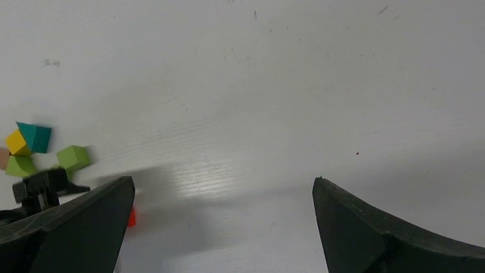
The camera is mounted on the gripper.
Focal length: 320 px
the small green cube at (73, 158) offset left or right (cm; count right as positive) ... -18.9
the yellow cube at (15, 142) offset left or right (cm; use signs: + is right) ... -27.3
